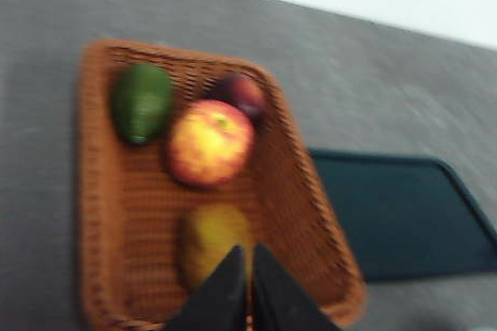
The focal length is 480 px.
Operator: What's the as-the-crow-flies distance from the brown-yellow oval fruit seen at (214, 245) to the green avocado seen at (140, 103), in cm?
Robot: 14.3
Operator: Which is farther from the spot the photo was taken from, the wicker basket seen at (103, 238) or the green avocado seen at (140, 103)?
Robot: green avocado
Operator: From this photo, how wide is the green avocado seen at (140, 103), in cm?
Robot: 5.3
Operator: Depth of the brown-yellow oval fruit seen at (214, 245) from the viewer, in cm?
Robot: 34.0
